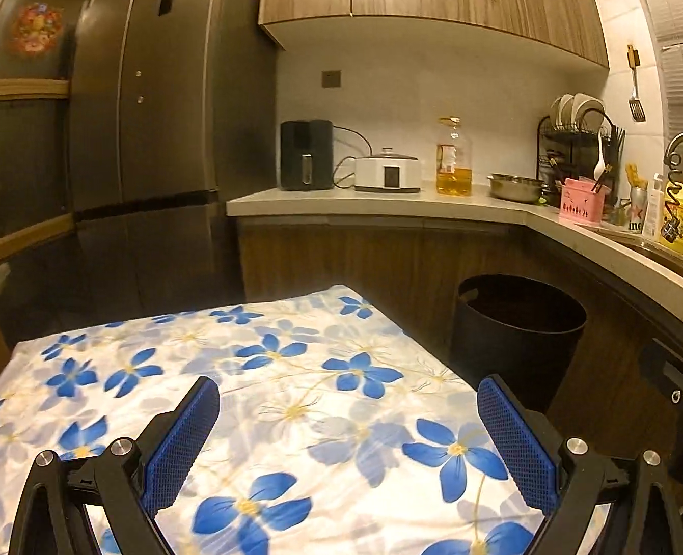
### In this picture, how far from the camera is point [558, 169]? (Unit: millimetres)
Depth: 1187 mm.

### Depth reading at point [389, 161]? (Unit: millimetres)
Roughly 1108 mm.

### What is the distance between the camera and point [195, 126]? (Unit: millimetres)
I'd estimate 775 mm.

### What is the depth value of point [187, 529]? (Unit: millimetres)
Estimated at 169 mm.

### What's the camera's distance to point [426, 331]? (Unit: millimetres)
Maybe 1076 mm.

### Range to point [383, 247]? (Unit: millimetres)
988 mm.

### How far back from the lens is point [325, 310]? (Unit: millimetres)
About 593 mm.

